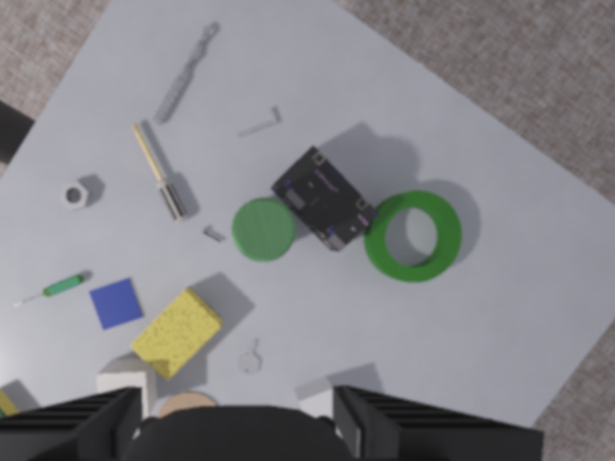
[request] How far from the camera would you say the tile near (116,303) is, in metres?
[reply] 0.487 meters
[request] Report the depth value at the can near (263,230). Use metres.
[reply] 0.409 meters
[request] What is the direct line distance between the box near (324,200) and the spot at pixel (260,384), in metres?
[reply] 0.256 meters
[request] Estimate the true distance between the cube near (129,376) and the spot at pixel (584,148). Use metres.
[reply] 1.406 meters
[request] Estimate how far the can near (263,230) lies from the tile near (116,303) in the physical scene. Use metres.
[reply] 0.239 meters
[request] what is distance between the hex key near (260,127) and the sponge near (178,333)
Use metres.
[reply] 0.278 meters
